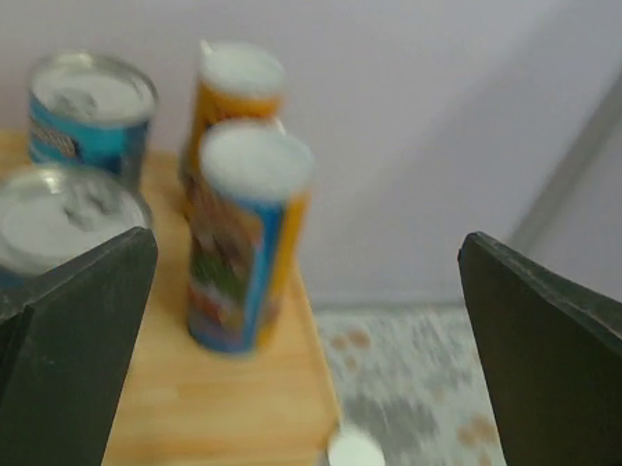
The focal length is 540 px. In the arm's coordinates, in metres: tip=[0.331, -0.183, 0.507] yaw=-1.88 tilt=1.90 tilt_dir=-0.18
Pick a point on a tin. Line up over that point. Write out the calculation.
Tin: at (92, 100)
Spot straight below the gripper: below the picture
Gap right in the picture ~ -0.118 m
Gap up in the picture ~ 0.210 m
Picture right, in the arm's axes = (cos(yaw), sin(yaw)) = (cos(-1.88), sin(-1.88)) = (-0.304, -0.953)
Picture up, in the arm's axes = (-sin(yaw), cos(yaw)) = (0.953, -0.304)
Move = gap right * picture right + gap up * picture up = -0.118 * (-0.304, -0.953) + 0.210 * (0.953, -0.304) = (0.236, 0.049) m
Goal = tip + move = (0.331, -0.183) + (0.236, 0.049) = (0.567, -0.134) m
Length of the move = sqrt(0.236**2 + 0.049**2) = 0.241 m
Lined up to begin with (within 0.02 m)? 0.241 >= 0.02, so no
